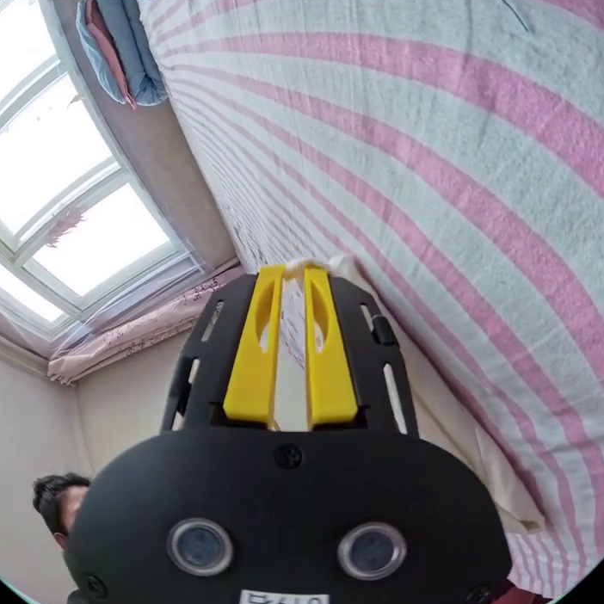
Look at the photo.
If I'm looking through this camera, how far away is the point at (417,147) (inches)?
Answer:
2.6 inches.
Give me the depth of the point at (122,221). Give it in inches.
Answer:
53.9 inches.
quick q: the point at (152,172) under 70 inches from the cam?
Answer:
Yes.
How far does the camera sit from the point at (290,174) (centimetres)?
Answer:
18.0 centimetres.
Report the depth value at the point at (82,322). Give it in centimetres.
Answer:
161.6 centimetres.
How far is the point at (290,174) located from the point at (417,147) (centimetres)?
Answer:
13.5 centimetres.
